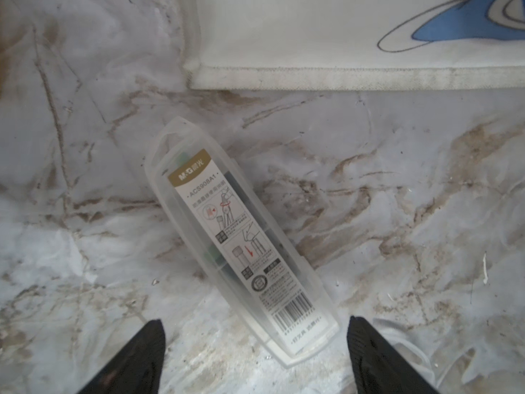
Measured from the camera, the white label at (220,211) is 13 cm away.
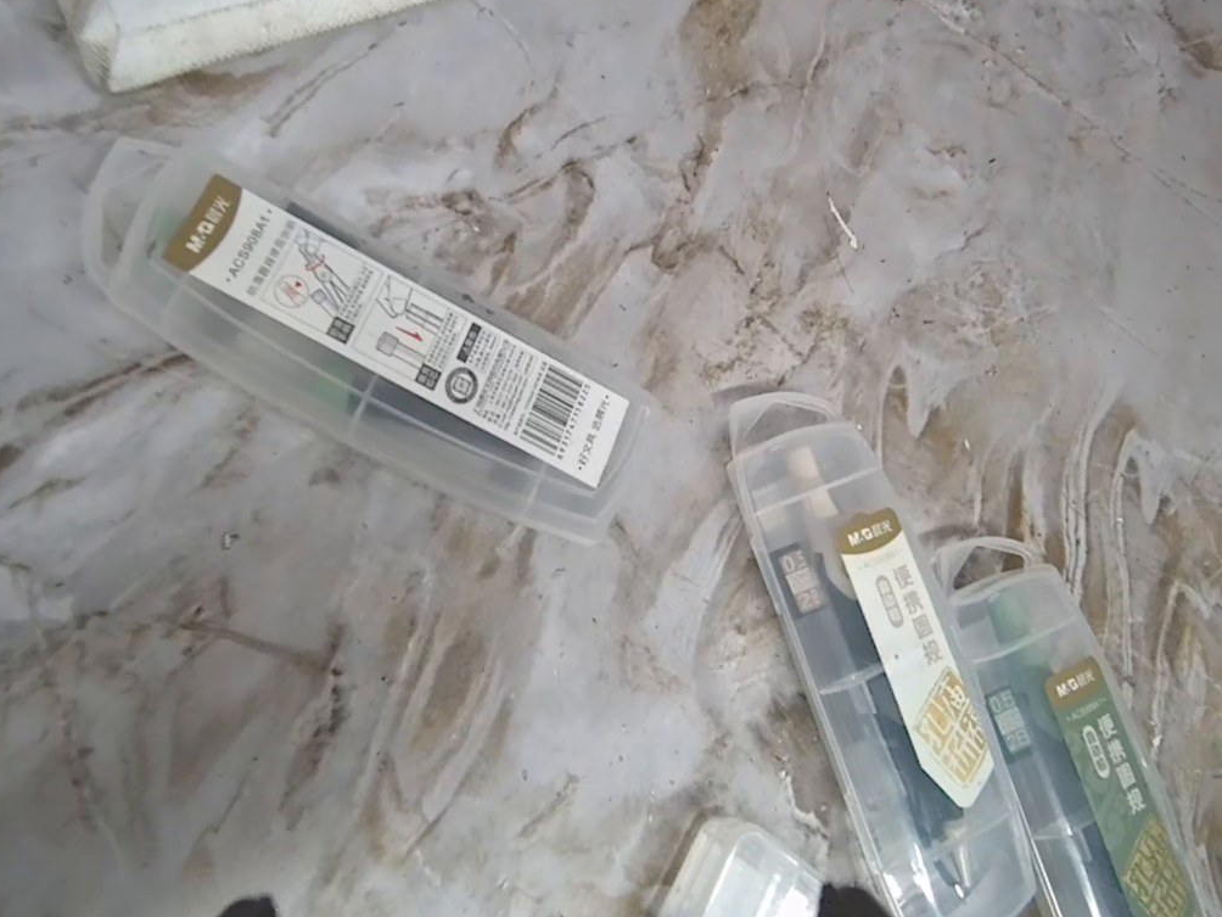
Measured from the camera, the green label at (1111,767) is 23 cm away.
